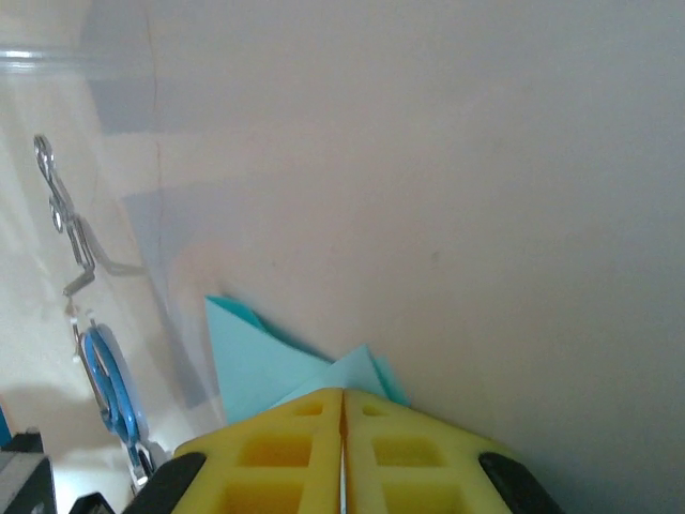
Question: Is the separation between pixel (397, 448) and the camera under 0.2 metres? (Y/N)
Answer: Y.

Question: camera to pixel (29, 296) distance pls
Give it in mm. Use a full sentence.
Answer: From the viewpoint of this photo, pixel (29, 296) is 656 millimetres away.

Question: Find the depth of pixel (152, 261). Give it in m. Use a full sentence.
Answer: Pixel (152, 261) lies at roughly 0.205 metres from the camera.

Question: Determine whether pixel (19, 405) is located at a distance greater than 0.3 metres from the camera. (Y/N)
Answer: Y.

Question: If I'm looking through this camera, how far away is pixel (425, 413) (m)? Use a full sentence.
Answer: The z-distance from the camera to pixel (425, 413) is 0.080 metres.

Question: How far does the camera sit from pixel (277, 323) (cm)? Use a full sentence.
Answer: The range from the camera to pixel (277, 323) is 11.8 centimetres.

